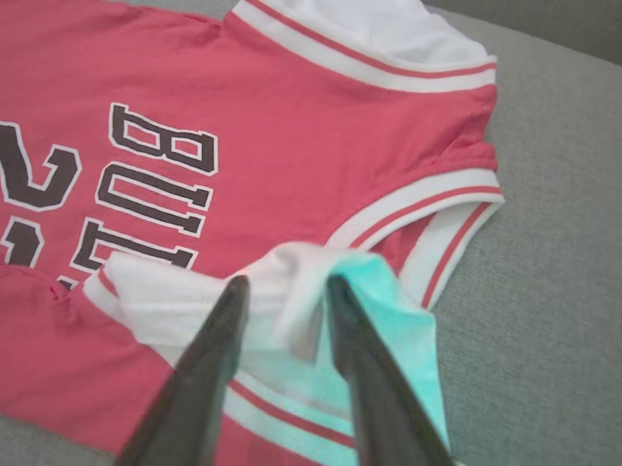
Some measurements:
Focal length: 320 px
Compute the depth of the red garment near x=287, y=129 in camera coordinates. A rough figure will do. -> Around 19 cm.
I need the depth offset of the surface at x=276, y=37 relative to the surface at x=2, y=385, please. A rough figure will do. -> Something like 9 cm.
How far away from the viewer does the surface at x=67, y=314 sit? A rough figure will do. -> I'd estimate 14 cm.
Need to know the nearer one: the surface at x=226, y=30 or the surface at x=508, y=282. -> The surface at x=508, y=282, it seems.
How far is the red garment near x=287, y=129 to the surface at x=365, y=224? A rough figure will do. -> Around 7 cm, point to point.
